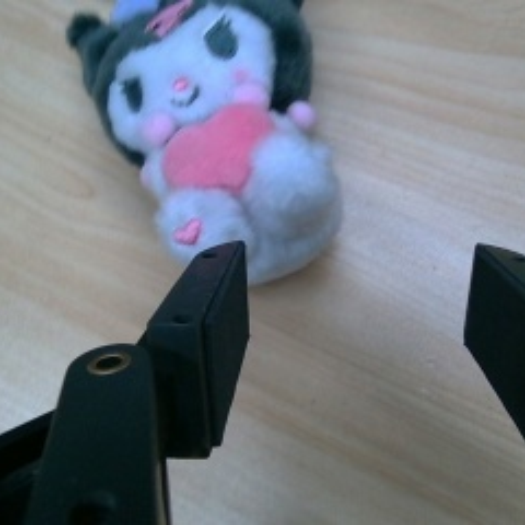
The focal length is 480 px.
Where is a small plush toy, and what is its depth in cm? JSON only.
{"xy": [213, 141], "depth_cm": 12.1}
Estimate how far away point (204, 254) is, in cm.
9.5
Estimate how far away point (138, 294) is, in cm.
16.3
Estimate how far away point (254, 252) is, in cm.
13.0
